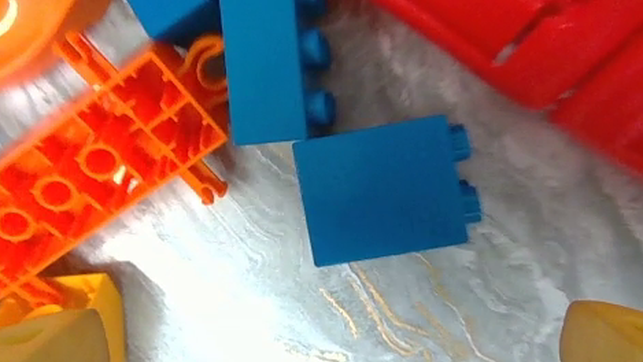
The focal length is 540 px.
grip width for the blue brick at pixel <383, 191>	4 centimetres.
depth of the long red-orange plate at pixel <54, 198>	15 centimetres.
